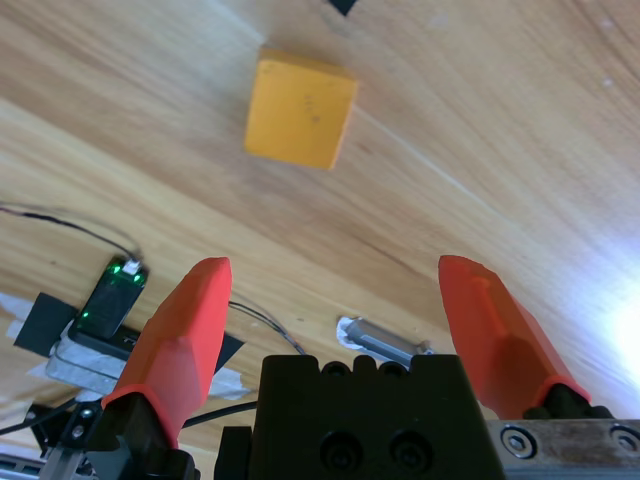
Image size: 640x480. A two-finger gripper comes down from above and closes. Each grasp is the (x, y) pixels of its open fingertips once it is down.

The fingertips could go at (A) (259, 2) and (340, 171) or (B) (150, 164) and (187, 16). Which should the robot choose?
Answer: A

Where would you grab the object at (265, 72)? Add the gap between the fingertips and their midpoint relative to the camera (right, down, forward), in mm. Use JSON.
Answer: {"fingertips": [[228, 85], [357, 116]], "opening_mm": 63, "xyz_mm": [-12, -70, 186]}

